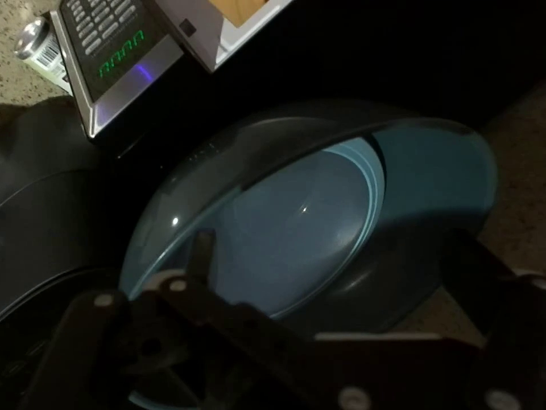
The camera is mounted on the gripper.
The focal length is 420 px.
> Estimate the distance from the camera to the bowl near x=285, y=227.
The depth is 37.5 centimetres.
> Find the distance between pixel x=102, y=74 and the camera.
About 29.9 centimetres from the camera.
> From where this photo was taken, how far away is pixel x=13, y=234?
The camera is 38.6 centimetres from pixel x=13, y=234.
